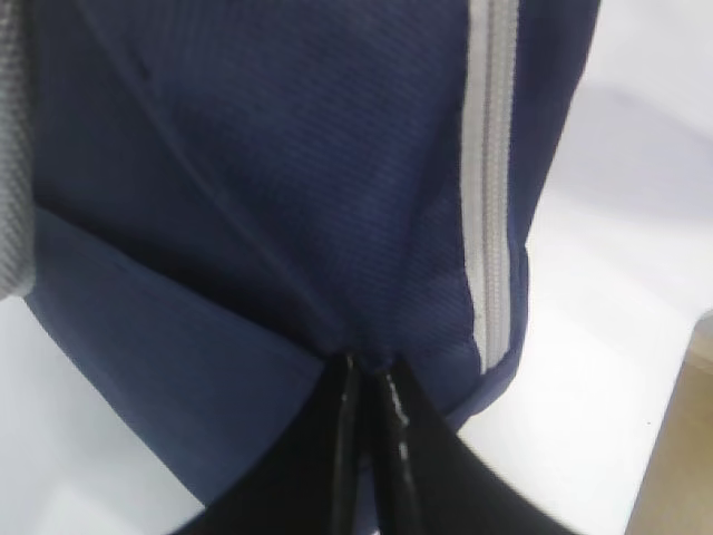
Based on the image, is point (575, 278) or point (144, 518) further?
point (575, 278)

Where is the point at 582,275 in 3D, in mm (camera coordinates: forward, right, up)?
(350, 143, -17)

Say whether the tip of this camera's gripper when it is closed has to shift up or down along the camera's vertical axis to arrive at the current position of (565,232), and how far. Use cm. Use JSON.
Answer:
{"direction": "up", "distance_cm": 4.3}

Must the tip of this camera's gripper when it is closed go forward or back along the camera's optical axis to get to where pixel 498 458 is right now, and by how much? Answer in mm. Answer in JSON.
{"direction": "forward", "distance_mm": 155}

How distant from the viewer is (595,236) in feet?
1.218

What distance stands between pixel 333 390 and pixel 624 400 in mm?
261

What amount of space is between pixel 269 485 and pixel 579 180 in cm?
38.3

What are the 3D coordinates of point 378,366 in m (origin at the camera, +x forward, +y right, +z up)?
(0.108, 0.004, -0.023)

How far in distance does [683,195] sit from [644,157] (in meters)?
0.041

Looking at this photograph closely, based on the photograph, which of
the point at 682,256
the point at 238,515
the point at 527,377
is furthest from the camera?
the point at 682,256

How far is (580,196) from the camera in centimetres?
39.2

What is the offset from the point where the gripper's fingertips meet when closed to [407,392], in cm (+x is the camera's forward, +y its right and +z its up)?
(-2.3, 0.7, 0.6)

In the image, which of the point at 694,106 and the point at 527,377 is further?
the point at 694,106

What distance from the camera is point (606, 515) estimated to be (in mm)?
267

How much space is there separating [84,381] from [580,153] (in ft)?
1.200

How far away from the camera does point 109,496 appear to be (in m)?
0.244

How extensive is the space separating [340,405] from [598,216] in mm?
340

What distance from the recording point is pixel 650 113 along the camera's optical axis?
0.463 m

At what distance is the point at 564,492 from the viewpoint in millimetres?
271

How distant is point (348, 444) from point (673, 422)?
0.920 feet

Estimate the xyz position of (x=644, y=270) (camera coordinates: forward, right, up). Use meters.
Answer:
(0.360, 0.188, -0.014)

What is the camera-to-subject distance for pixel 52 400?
10.39 inches

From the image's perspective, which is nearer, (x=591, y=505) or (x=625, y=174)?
(x=591, y=505)

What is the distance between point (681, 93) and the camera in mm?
486

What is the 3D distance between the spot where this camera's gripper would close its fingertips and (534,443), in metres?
0.196

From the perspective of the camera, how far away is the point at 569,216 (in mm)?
379

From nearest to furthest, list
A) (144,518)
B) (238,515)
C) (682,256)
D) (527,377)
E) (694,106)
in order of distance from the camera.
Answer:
1. (238,515)
2. (144,518)
3. (527,377)
4. (682,256)
5. (694,106)
